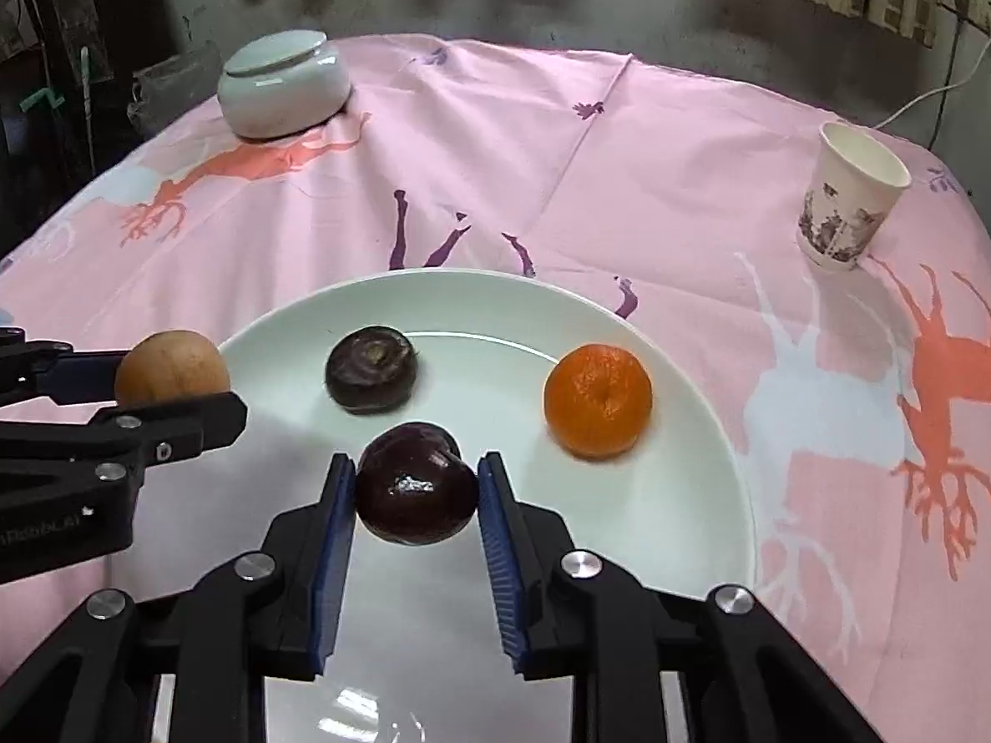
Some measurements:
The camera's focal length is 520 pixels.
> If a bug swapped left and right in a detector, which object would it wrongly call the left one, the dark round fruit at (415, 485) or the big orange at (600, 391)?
The big orange.
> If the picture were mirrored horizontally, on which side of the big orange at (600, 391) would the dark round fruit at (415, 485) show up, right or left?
Right.
